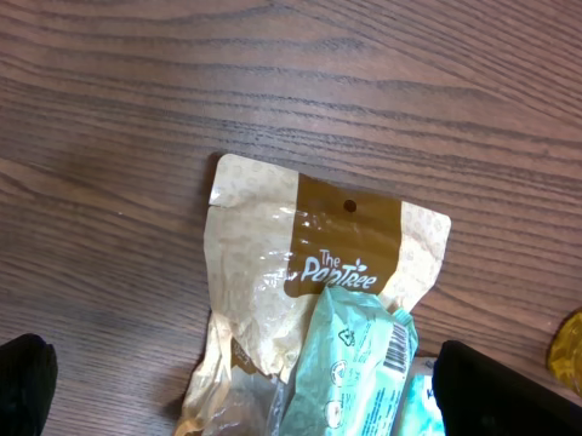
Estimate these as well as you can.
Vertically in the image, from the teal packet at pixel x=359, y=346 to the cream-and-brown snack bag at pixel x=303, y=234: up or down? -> up
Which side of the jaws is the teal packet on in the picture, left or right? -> right
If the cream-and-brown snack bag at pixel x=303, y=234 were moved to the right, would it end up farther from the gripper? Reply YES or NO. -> YES
